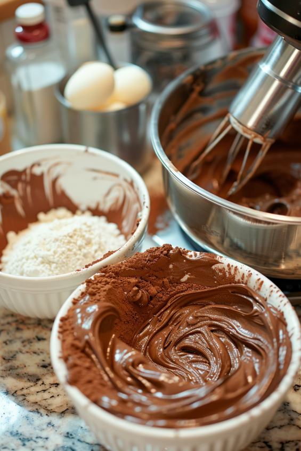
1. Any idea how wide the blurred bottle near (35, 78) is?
around 6.1 centimeters
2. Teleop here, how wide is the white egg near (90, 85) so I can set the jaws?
around 4.4 centimeters
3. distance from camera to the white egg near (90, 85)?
around 66.3 centimeters
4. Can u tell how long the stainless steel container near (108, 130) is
around 10.7 centimeters
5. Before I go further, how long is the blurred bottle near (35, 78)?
around 16.2 centimeters
